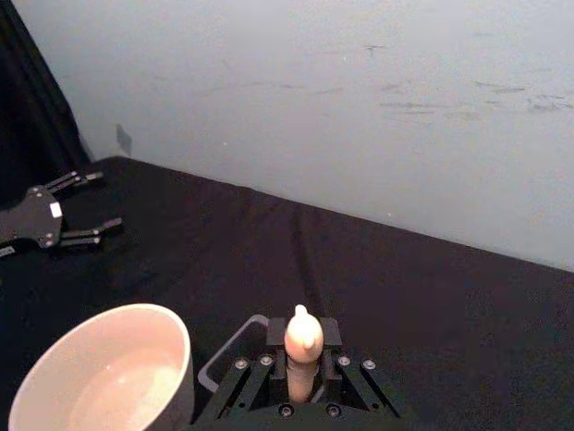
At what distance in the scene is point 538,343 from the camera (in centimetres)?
31.0

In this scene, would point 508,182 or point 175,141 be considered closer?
point 508,182

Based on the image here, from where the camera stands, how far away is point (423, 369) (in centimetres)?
30.9

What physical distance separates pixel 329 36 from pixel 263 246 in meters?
0.261

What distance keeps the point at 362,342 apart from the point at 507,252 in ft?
0.666

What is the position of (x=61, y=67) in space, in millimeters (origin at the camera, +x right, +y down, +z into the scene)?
(-498, -328, 793)

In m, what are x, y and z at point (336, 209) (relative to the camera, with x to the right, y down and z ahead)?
(0.072, -0.009, 0.529)

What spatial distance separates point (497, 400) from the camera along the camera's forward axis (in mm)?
280

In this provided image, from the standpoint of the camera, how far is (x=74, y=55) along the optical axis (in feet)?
2.410

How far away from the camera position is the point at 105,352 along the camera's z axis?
1.076 ft

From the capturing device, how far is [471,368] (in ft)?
0.994

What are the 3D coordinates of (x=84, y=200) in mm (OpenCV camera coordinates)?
(-386, -29, 688)

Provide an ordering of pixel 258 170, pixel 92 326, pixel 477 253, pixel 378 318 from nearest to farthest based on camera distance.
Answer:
pixel 92 326, pixel 378 318, pixel 477 253, pixel 258 170

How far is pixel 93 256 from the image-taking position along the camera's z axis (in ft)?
1.717

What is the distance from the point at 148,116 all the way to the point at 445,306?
609mm

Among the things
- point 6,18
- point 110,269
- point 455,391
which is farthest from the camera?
point 6,18

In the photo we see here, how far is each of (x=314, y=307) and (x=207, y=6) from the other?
1.319 feet

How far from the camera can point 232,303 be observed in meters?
0.403

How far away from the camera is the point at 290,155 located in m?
0.526

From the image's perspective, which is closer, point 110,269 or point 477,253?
point 477,253

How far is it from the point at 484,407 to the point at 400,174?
0.251 metres

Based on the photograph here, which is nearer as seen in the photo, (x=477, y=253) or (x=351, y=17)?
(x=351, y=17)

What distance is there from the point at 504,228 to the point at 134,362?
15.78 inches
